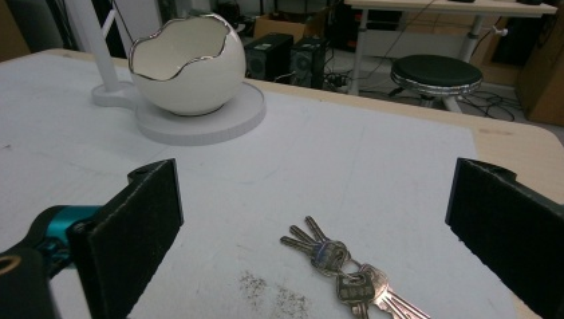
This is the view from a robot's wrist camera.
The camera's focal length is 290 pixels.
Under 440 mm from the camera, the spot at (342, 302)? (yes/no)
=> yes
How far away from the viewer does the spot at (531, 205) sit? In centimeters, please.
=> It's roughly 6 cm from the lens.
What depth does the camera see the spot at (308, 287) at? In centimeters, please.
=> 20 cm from the camera.
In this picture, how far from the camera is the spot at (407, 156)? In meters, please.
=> Estimated at 0.31 m.
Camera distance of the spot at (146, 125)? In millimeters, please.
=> Its depth is about 339 mm.
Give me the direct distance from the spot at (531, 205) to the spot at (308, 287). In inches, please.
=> Looks like 6 in.
